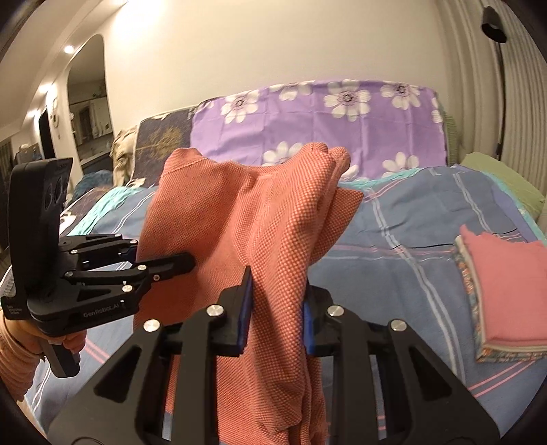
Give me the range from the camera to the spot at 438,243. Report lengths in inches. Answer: Looks like 14.7 in.
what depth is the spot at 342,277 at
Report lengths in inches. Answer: Depth: 12.1 in.
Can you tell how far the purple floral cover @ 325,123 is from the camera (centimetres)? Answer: Around 93.3 cm.
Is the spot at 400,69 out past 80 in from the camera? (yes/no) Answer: No.
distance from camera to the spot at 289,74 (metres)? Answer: 1.010 m, roughly.
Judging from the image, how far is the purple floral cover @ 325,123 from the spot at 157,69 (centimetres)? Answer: 132.2 cm or so.
